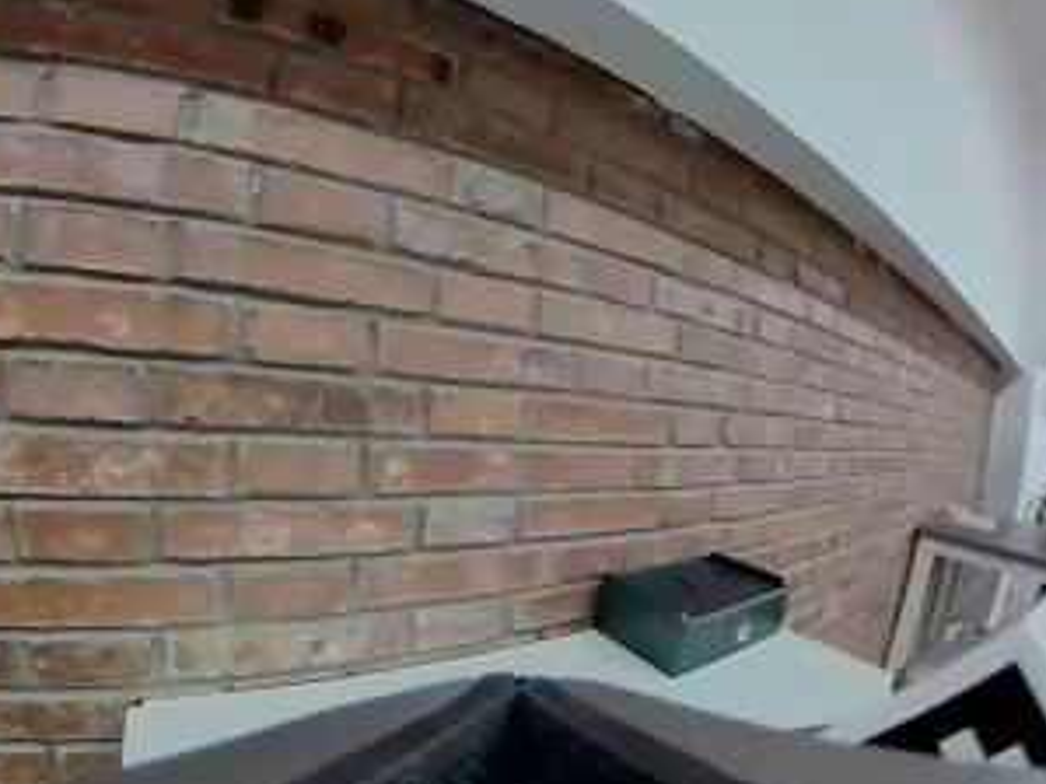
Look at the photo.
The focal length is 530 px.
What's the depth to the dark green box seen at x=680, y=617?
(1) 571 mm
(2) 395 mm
(1)

